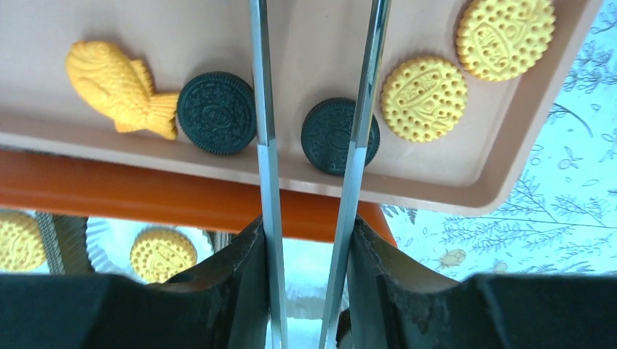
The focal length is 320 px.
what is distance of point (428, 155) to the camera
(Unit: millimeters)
About 202 millimeters from the camera.

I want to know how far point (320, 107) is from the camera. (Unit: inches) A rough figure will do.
Roughly 7 inches.

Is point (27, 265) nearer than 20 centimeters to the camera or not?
no

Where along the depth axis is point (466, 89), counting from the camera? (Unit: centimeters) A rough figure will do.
About 17 centimeters.

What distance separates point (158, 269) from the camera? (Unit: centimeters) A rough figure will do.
Roughly 24 centimeters.

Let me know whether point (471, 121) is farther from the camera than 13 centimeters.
yes

